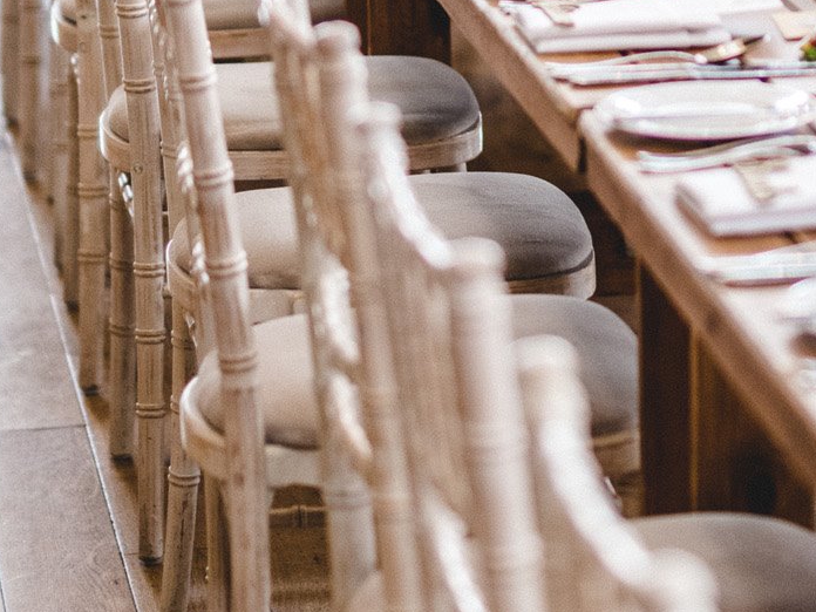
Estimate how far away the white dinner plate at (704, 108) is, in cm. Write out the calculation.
Edge pixels: (598, 118), (814, 110)
Physical span ~ 18.0 cm
Span in pixels = sqrt((814 - 598)**2 + (118 - 110)**2) = 216 px
Focal length ~ 3540 px
Depth = focal length * physical span / span in pixels = 3540 * 18.0 / 216 = 295.0 cm
